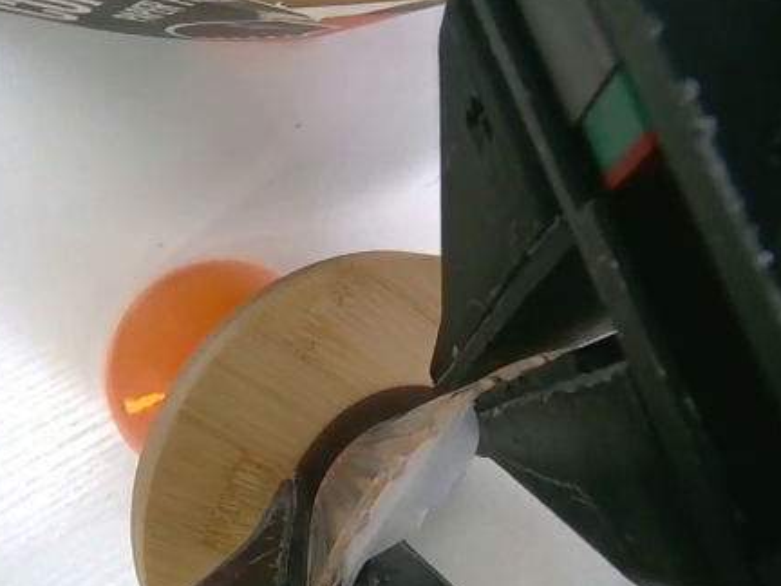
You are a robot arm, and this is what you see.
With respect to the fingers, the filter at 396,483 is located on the right.
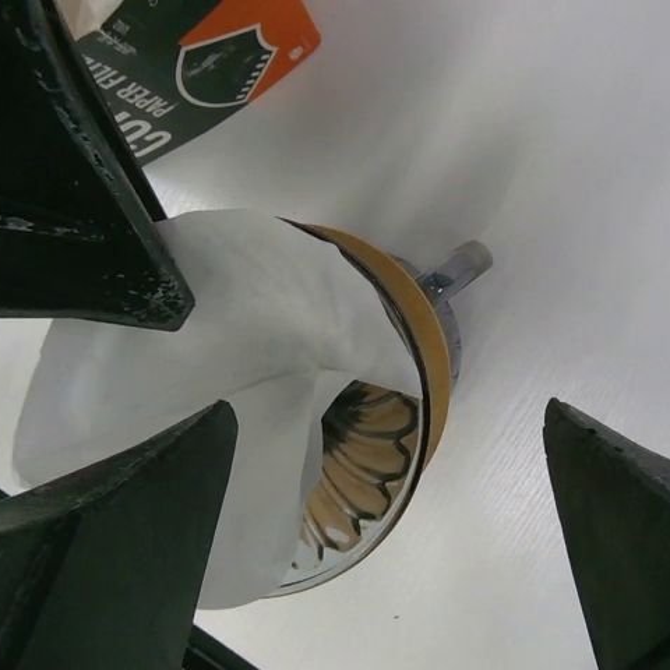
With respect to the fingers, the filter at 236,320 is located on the left.
